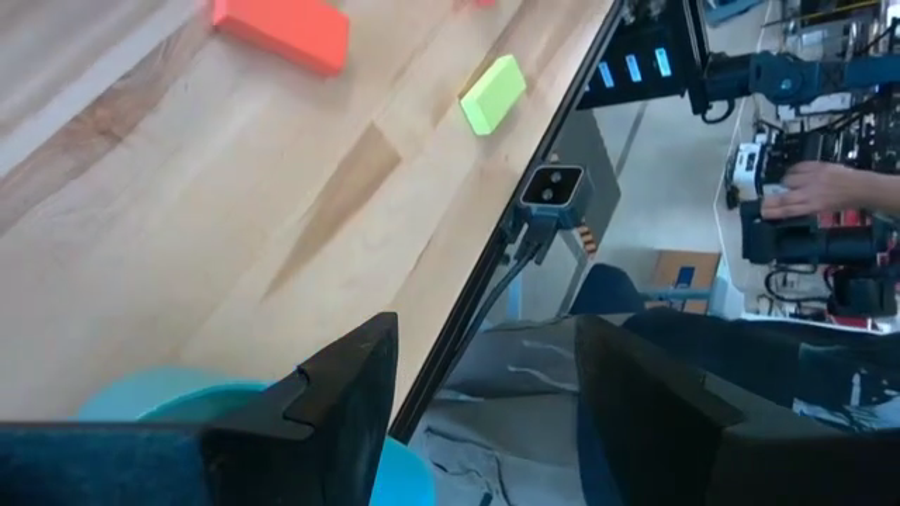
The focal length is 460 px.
(1) Does the end effector need a leftward or rightward shift to align with the orange block at pixel 298,28?
Solution: Left.
(2) Along the approach direction, how far is the green block at pixel 488,100 past the fingertips? No need to be exact.
Solution: 251 millimetres.
(3) Along the tool's pointing axis, how far past the tip is the orange block at pixel 298,28? No need to be exact.
Solution: 142 millimetres.
